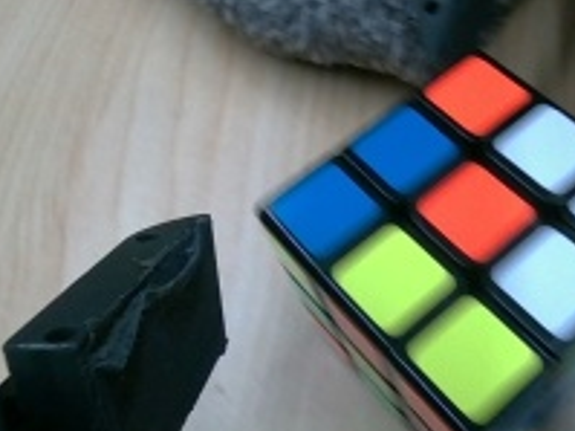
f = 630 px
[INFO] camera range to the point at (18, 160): 21.9 centimeters
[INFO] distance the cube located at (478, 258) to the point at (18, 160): 16.7 centimeters
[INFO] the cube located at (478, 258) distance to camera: 9.9 centimeters
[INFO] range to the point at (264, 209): 11.4 centimeters
